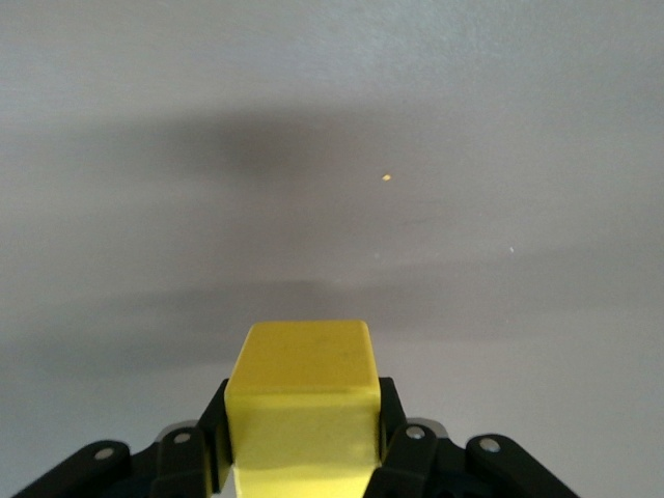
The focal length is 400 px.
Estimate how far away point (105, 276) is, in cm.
23.4
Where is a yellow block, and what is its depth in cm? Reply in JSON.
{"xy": [303, 389], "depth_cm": 12.6}
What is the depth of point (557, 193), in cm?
21.4
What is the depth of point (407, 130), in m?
0.202
